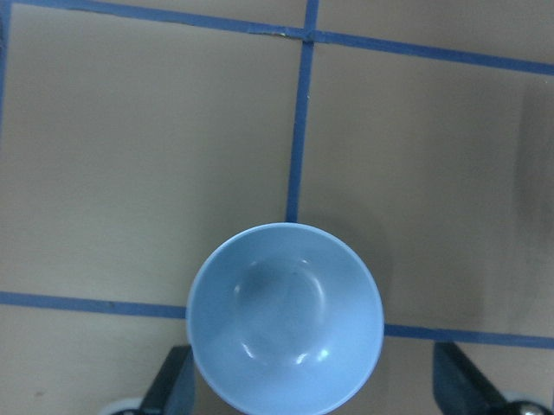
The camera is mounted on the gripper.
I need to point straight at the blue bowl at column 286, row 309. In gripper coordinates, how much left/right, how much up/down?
left: 0.8 centimetres and down: 4.1 centimetres

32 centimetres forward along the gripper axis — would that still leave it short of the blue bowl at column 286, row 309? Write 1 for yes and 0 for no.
0

